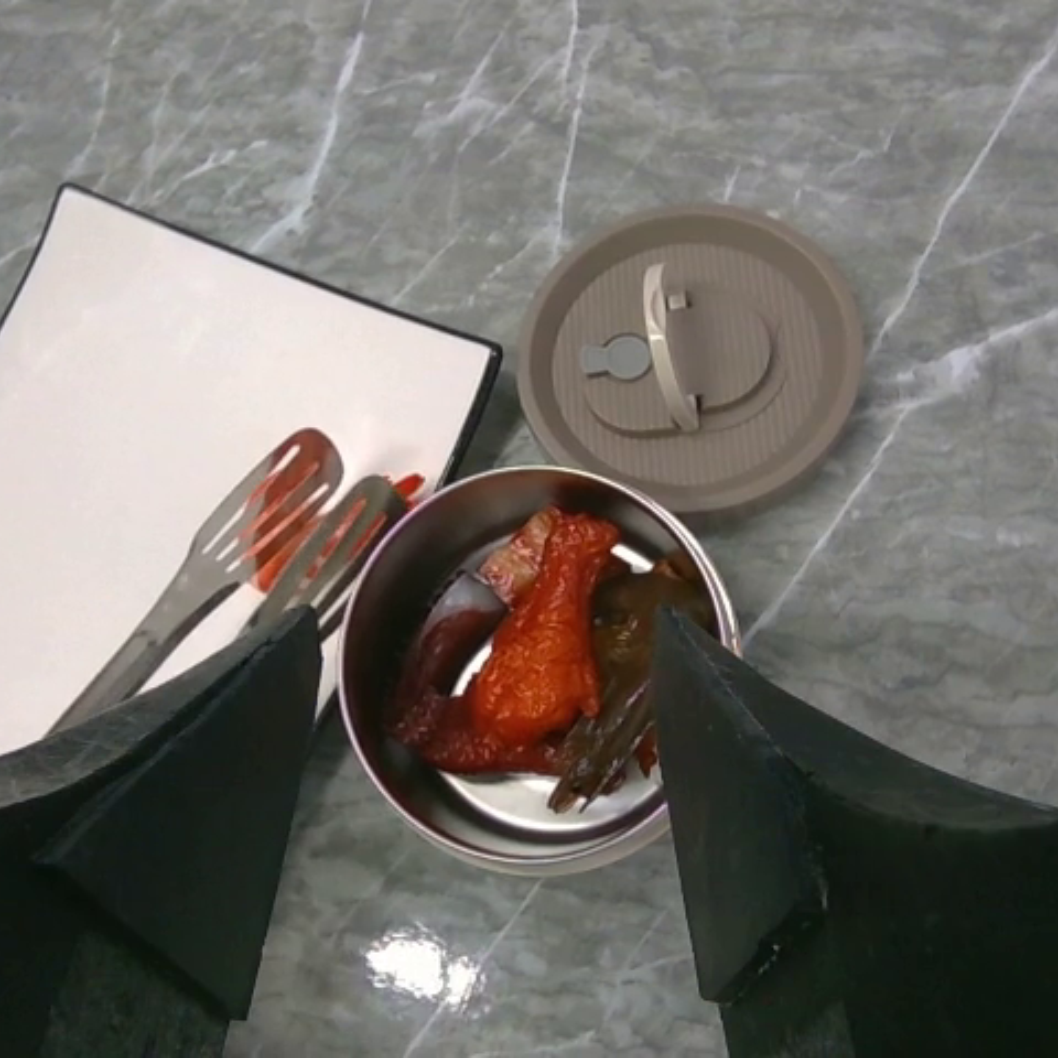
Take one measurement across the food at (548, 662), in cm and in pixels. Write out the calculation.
Physical size ≈ 8.0 cm
Endpoints: (503, 773), (606, 522)
Apparent size = √((606 - 503)² + (773 - 522)²) = 271 px
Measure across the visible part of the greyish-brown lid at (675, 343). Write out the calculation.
Physical size ≈ 11.2 cm
Endpoints: (545, 285), (845, 419)
Apparent size = √((845 - 545)² + (419 - 285)²) = 329 px
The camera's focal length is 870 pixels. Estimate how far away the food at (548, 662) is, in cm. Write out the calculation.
Depth = focal length × physical size / apparent size = 870 × 8.0 / 271 = 25.7 cm
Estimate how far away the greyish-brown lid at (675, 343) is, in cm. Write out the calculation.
Depth = focal length × physical size / apparent size = 870 × 11.2 / 329 = 29.6 cm
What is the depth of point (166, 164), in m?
0.388
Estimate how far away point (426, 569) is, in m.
0.273
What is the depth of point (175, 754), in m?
0.086
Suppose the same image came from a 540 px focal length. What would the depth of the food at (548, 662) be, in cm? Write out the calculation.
Depth = focal length × physical size / apparent size = 540 × 8.0 / 271 = 15.9 cm
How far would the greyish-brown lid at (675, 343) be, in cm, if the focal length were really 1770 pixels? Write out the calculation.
Depth = focal length × physical size / apparent size = 1770 × 11.2 / 329 = 60.3 cm
